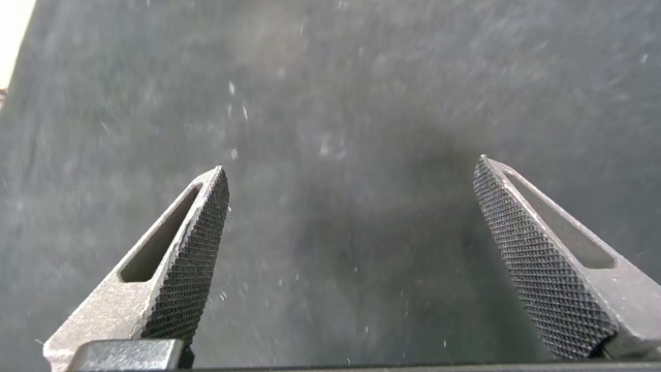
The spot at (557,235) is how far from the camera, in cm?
about 8.3 cm

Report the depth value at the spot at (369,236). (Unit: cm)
about 20.9 cm

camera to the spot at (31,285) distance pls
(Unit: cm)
about 21.7 cm

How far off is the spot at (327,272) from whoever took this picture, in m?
about 0.202 m

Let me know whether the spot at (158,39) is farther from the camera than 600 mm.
no

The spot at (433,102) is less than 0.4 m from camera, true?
yes

